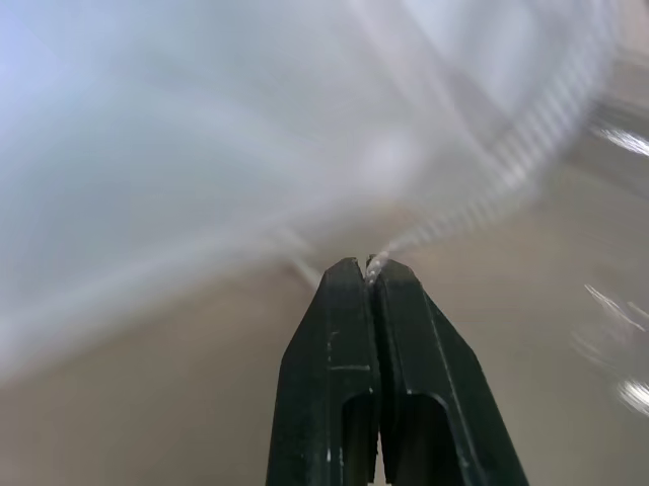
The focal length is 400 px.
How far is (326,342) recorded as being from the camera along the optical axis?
0.066m

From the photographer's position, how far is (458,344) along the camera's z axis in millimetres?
65

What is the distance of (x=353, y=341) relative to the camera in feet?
0.215

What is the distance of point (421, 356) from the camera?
6.3cm

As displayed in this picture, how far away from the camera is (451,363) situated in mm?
63

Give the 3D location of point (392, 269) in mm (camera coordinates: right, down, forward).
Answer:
(14, 5, 80)

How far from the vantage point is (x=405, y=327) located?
0.224 feet

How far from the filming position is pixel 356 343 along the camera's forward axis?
65mm

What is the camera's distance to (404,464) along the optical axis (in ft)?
0.202

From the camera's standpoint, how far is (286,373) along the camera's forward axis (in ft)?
0.206
